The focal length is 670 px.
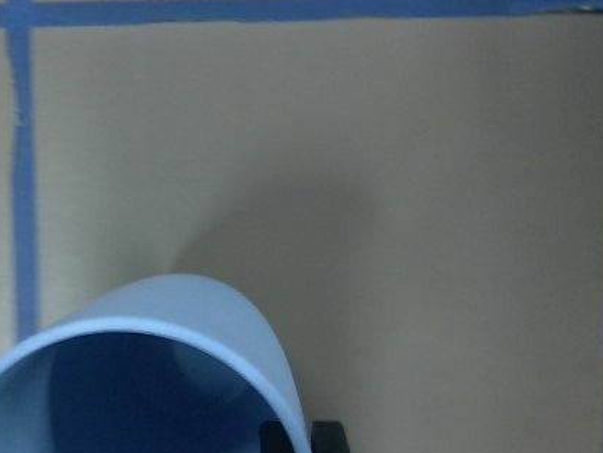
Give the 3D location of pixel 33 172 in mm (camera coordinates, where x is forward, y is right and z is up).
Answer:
(259, -106, 21)

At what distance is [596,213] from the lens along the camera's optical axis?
0.278 meters

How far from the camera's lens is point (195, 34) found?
26.0cm

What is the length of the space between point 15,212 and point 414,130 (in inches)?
6.40

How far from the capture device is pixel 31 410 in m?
0.179

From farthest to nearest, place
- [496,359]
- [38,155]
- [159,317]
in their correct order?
[496,359] > [38,155] > [159,317]

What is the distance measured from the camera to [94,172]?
261mm

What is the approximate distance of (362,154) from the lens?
0.882ft

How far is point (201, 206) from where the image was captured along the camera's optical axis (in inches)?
10.46

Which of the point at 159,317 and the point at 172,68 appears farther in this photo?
the point at 172,68

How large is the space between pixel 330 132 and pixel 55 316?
5.24 inches

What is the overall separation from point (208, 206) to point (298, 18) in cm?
8.2

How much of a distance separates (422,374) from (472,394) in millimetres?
22

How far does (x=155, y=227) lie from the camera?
26.5 cm

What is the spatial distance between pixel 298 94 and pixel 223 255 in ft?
0.232

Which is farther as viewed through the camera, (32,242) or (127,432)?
(32,242)

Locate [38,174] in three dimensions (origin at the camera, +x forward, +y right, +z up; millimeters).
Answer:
(260, -105, 21)

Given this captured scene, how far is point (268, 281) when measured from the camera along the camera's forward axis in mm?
270

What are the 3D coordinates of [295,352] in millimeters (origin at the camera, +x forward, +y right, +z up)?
(273, -2, -51)

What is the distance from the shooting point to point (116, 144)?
26.1 cm

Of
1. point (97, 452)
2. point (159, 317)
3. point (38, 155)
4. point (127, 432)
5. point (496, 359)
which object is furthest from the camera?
point (496, 359)

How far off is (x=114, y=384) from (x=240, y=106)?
0.116 m
